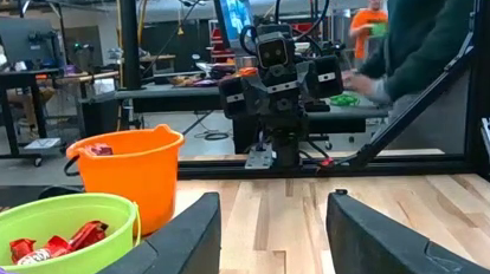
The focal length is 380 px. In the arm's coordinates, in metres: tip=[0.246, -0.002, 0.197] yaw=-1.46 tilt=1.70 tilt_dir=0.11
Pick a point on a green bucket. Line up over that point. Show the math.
Green bucket: at (51, 216)
Going straight down, the gripper lands: below the image
Offset right in the image ~ -0.216 m
Offset up in the image ~ 0.272 m
Image right, in the arm's axes = (cos(yaw), sin(yaw)) = (cos(-1.46), sin(-1.46)) = (0.111, -0.994)
Image up, in the arm's axes = (-sin(yaw), cos(yaw)) = (0.994, 0.111)
Move = offset right * image right + offset up * image up = -0.216 * (0.111, -0.994) + 0.272 * (0.994, 0.111) = (0.246, 0.245) m
Goal = tip + move = (0.246, -0.002) + (0.246, 0.245) = (0.492, 0.243) m
Distance to move = sqrt(0.246**2 + 0.245**2) = 0.347 m
Lined up already (within 0.02 m)? 0.347 >= 0.02, so no
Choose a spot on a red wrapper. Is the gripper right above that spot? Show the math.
Red wrapper: at (53, 245)
Going straight down, the gripper lands: below the image
Offset right in the image ~ -0.197 m
Offset up in the image ~ 0.232 m
Image right, in the arm's axes = (cos(yaw), sin(yaw)) = (cos(-1.46), sin(-1.46)) = (0.111, -0.994)
Image up, in the arm's axes = (-sin(yaw), cos(yaw)) = (0.994, 0.111)
Move = offset right * image right + offset up * image up = -0.197 * (0.111, -0.994) + 0.232 * (0.994, 0.111) = (0.209, 0.222) m
Goal = tip + move = (0.246, -0.002) + (0.209, 0.222) = (0.455, 0.220) m
Distance to move = sqrt(0.209**2 + 0.222**2) = 0.305 m
Lined up (within 0.02 m)? 0.305 >= 0.02, so no
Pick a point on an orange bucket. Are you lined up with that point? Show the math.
Orange bucket: at (133, 174)
Going straight down, the gripper lands: below the image
Offset right in the image ~ -0.158 m
Offset up in the image ~ 0.377 m
Image right, in the arm's axes = (cos(yaw), sin(yaw)) = (cos(-1.46), sin(-1.46)) = (0.111, -0.994)
Image up, in the arm's axes = (-sin(yaw), cos(yaw)) = (0.994, 0.111)
Move = offset right * image right + offset up * image up = -0.158 * (0.111, -0.994) + 0.377 * (0.994, 0.111) = (0.357, 0.199) m
Goal = tip + move = (0.246, -0.002) + (0.357, 0.199) = (0.603, 0.197) m
Distance to move = sqrt(0.357**2 + 0.199**2) = 0.409 m
Lined up (within 0.02 m)? 0.409 >= 0.02, so no
